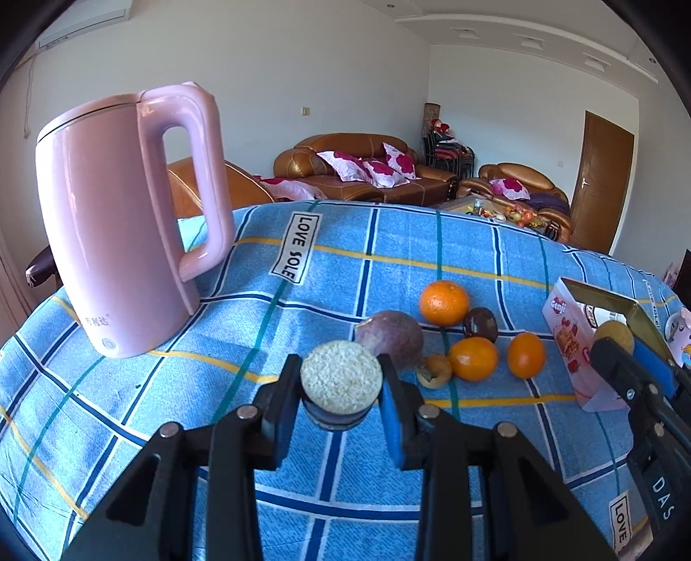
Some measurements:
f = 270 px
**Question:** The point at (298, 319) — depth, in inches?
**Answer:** 8.6 in

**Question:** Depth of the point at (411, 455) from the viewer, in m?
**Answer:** 0.063 m

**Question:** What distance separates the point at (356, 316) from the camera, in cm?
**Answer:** 23.8 cm

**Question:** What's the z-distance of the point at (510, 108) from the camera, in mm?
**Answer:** 2579 mm

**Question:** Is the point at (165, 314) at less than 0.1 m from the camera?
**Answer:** no

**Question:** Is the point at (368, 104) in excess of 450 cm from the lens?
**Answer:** no

